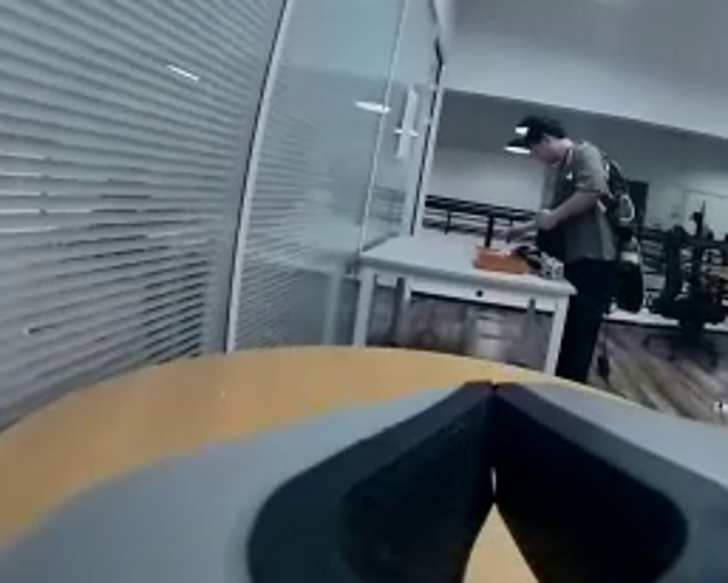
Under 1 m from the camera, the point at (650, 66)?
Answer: no
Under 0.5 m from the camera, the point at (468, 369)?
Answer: no
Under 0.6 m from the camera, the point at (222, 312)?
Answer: no
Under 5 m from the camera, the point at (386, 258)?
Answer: yes
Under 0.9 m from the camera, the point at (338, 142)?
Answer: no
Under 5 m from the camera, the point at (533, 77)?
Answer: yes
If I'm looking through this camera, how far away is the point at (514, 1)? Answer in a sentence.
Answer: I'd say 3.5 m.
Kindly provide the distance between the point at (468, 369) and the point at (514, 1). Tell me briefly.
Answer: ~4.3 m
